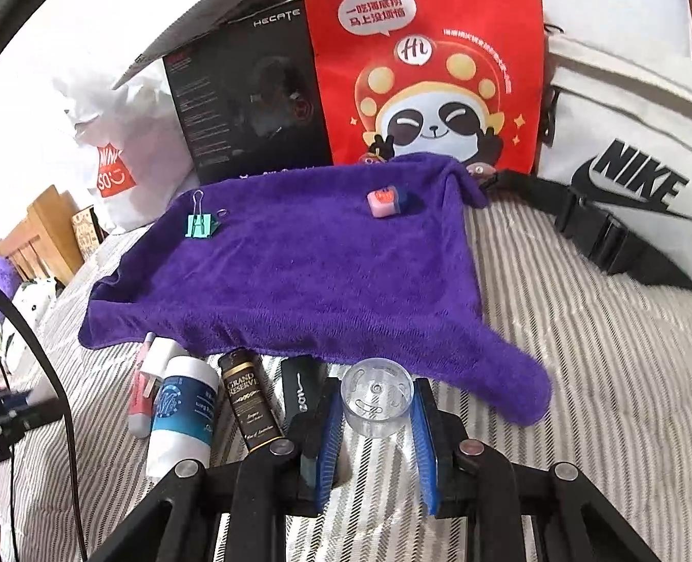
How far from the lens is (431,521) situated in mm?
108

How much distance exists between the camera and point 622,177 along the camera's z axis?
19.0 centimetres

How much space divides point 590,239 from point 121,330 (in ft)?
1.361

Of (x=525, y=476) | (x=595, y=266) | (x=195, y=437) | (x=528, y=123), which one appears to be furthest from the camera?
(x=528, y=123)

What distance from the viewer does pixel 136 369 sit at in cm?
19.5

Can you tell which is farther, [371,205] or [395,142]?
[395,142]

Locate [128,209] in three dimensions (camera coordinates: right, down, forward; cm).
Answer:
(-33.3, -11.5, 38.9)

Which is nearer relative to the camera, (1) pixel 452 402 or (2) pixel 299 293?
(1) pixel 452 402

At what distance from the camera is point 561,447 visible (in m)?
0.116

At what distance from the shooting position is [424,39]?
0.228 meters

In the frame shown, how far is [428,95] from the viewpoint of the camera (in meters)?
0.262

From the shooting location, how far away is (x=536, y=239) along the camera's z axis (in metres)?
0.242

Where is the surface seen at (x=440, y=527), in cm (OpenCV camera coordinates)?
(4.0, 11.0, 10.5)

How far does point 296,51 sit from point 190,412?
344 millimetres

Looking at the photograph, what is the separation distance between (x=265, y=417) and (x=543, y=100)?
0.361 meters

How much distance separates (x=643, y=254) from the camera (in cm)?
17.0

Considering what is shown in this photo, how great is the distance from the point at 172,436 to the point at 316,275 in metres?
0.155

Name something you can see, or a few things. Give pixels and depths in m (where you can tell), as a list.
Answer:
- green clip (199, 225): 0.328 m
- pink cube (384, 201): 0.275 m
- purple towel (294, 277): 0.246 m
- clear cup (378, 402)
